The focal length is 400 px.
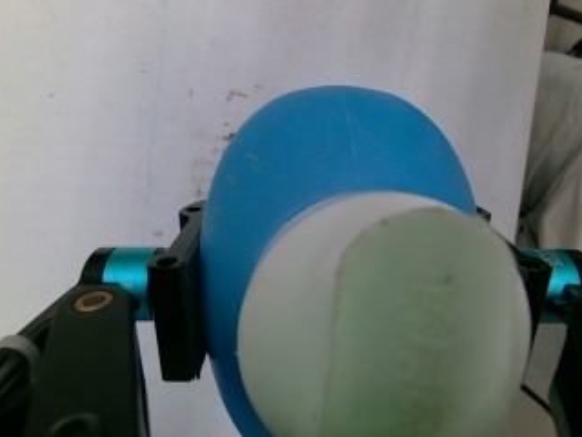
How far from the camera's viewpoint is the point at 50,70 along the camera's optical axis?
29.9 cm

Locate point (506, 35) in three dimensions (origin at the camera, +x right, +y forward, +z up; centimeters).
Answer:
(17.4, 31.5, 14.8)

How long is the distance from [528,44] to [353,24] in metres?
0.144

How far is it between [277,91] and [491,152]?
0.181 metres

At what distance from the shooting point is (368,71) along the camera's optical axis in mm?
311

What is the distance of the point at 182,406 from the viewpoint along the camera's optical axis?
1.045ft

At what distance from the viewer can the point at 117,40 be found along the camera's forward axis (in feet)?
0.986

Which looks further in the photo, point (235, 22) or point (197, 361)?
point (235, 22)

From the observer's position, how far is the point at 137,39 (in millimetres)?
301

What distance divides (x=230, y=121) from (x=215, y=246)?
0.782 feet

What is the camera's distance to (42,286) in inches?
12.11

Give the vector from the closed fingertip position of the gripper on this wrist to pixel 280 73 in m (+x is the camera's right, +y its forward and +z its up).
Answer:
(-0.018, 0.195, 0.120)

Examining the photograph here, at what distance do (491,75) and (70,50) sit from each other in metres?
0.331

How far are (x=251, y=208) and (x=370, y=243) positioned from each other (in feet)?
0.111

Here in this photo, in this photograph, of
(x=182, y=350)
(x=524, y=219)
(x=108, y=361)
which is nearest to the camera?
(x=108, y=361)

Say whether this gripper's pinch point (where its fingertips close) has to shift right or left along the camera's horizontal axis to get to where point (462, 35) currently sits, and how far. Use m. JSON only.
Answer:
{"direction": "right", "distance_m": 0.127}

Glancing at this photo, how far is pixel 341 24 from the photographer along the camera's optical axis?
0.308 m

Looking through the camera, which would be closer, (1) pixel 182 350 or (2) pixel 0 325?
(1) pixel 182 350

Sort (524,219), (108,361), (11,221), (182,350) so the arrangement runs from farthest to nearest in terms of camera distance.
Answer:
(524,219)
(11,221)
(182,350)
(108,361)

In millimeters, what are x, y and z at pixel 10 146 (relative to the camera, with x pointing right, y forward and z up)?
(-214, 301, 55)

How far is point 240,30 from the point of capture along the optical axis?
305 millimetres

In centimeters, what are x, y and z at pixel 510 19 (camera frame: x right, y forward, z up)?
(17.7, 31.5, 16.1)

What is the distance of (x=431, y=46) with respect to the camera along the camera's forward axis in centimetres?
31.3

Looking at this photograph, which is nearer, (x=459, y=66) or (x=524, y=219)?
(x=459, y=66)

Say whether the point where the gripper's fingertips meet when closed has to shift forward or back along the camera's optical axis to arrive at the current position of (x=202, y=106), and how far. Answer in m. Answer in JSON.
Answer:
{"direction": "forward", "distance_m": 0.193}

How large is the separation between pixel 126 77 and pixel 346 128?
0.893 ft

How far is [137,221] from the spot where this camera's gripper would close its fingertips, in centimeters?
23.5
